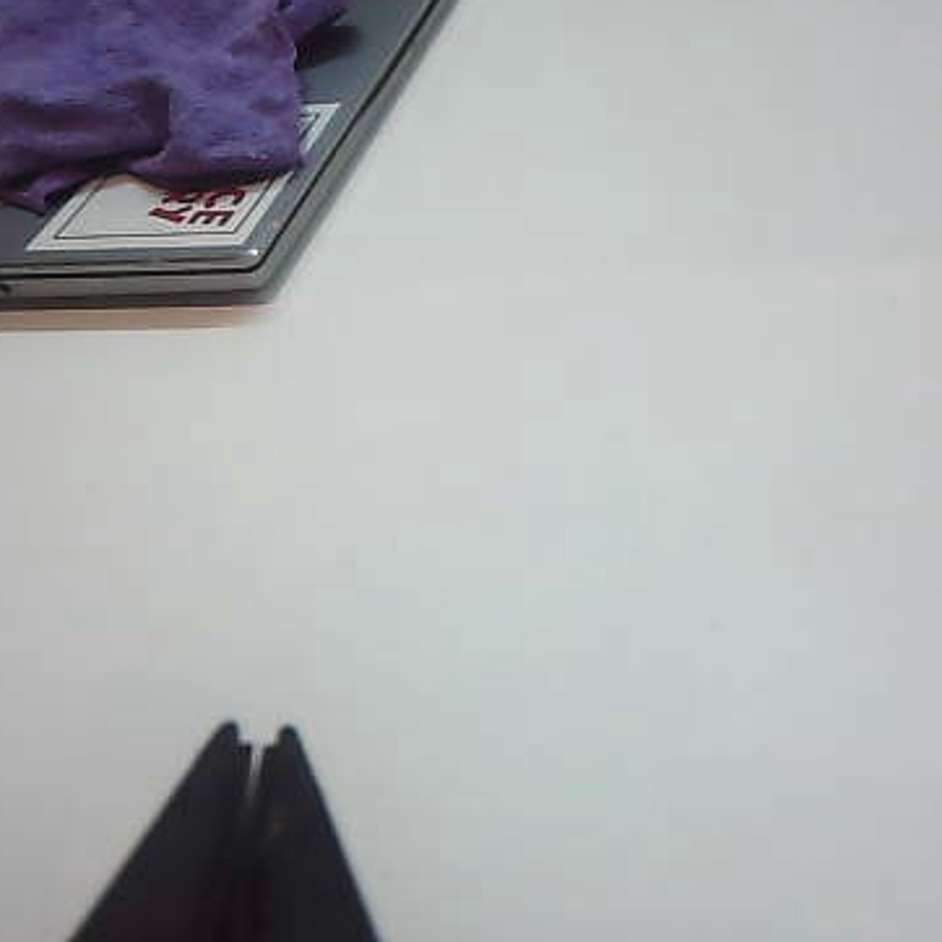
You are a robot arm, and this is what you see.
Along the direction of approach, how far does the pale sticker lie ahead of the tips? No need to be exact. 32cm
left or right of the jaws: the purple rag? left
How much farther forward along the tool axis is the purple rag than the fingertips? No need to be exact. 39cm
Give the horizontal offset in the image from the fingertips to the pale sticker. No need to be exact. left 9cm
